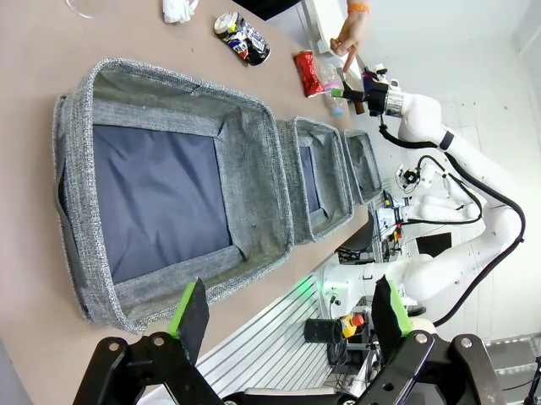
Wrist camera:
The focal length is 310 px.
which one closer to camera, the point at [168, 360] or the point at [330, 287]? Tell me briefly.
Should be the point at [168, 360].
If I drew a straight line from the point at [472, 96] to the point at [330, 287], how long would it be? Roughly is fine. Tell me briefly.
Looks like 3217mm.
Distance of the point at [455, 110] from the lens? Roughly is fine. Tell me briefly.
I'd say 3018mm.
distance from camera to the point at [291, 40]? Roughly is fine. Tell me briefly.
About 762mm.
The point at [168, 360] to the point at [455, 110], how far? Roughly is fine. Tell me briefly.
Best guess: 3820mm.
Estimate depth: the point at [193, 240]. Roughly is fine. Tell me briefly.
372mm.
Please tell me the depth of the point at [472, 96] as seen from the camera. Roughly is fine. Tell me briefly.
Somewhere near 2878mm.
